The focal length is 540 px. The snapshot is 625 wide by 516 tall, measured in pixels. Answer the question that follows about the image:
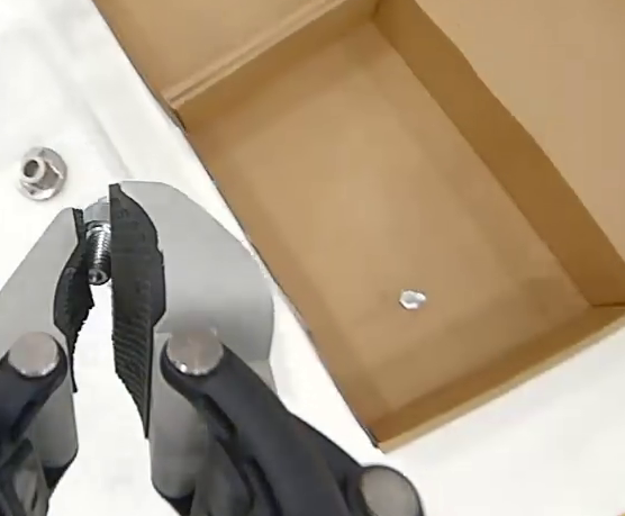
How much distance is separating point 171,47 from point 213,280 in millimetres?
483

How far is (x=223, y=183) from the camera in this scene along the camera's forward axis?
507 mm

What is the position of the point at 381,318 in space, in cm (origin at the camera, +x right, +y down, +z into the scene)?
(5.4, 5.2, 49.9)

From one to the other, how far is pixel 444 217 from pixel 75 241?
43.4cm

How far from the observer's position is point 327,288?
1.639ft

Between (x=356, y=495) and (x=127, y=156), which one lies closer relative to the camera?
(x=356, y=495)

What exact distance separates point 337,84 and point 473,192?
0.153 meters

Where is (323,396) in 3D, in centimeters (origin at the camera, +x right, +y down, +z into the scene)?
(0.5, 11.9, 49.4)

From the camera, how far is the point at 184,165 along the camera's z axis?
51.0 centimetres

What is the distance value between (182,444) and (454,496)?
1.491 ft

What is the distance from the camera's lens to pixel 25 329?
0.280ft

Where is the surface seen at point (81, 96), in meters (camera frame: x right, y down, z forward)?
(-0.236, -0.168, 0.514)

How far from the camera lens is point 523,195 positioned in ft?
1.629

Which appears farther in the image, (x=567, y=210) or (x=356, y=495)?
(x=567, y=210)

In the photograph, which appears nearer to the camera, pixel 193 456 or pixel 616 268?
pixel 193 456

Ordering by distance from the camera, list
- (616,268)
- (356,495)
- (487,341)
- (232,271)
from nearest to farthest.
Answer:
1. (356,495)
2. (232,271)
3. (616,268)
4. (487,341)

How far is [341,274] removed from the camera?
19.74 inches

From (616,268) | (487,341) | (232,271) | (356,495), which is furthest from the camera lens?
(487,341)

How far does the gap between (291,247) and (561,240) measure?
0.212 metres

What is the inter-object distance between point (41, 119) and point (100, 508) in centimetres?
38.9

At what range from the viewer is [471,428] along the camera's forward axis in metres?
0.497

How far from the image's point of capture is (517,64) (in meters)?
0.466

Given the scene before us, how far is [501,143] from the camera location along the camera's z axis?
482 millimetres
